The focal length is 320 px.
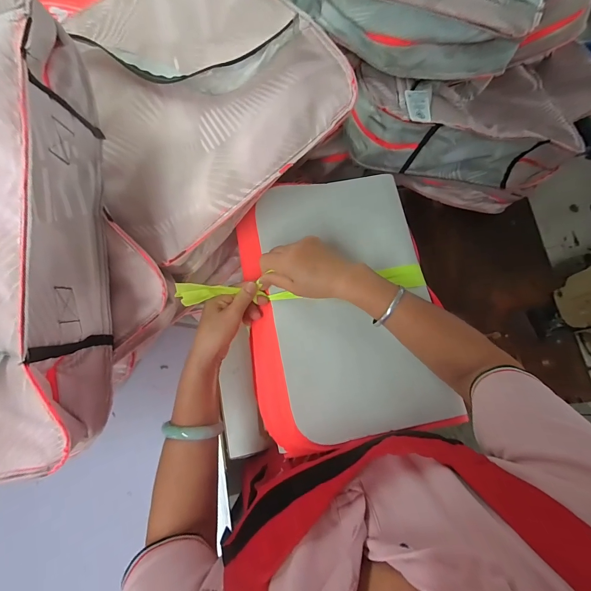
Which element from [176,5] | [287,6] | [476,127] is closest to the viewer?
[287,6]

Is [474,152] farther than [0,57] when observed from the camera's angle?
Yes

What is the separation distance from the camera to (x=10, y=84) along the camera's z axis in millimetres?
268

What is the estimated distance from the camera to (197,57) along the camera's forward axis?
45.7 centimetres

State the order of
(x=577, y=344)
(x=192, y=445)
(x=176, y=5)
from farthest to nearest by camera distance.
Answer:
(x=577, y=344)
(x=176, y=5)
(x=192, y=445)

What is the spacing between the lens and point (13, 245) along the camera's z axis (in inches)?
10.53

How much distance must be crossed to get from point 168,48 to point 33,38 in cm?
23.3

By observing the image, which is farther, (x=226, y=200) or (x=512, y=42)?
(x=512, y=42)

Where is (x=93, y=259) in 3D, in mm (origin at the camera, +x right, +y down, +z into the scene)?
(-228, -41, 360)

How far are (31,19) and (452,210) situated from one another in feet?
2.595

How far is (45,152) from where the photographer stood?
30.0 centimetres

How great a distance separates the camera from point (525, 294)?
0.736 m

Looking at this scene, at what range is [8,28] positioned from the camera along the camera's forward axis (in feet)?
0.910

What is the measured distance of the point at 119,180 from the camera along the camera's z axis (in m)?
0.448

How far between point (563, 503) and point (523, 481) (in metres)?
0.029

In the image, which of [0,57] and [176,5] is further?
[176,5]

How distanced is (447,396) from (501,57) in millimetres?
570

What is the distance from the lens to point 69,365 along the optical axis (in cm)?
33.5

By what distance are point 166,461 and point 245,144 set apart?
0.394m

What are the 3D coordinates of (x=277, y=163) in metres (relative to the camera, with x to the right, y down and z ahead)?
(-0.023, -0.167, 0.398)

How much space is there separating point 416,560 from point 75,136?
0.488m

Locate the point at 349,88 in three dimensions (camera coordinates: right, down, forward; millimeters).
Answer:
(68, -263, 400)

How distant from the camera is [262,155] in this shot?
0.394m
